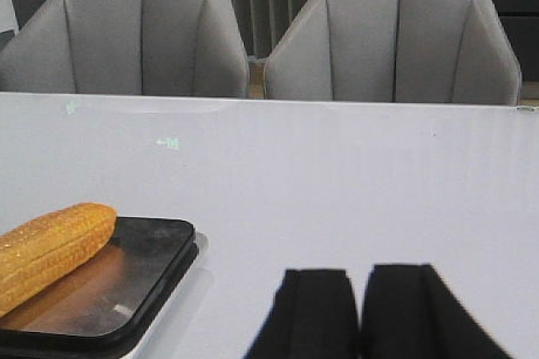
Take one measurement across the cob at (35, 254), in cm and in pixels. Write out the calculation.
True size ≈ 4.2 cm
Edge pixels: (18, 227), (52, 281)
Apparent size = sqrt((52 - 18)^2 + (281 - 227)^2) = 64 px
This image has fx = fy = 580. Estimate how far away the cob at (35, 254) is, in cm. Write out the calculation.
Distance from the camera = focal length * true size / apparent size = 580 * 4.2 / 64 = 38.1 cm
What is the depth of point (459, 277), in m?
0.460
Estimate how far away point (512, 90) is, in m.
1.010
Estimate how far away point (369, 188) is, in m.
0.610
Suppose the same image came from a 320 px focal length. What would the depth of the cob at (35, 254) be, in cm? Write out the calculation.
Distance from the camera = focal length * true size / apparent size = 320 * 4.2 / 64 = 21.0 cm
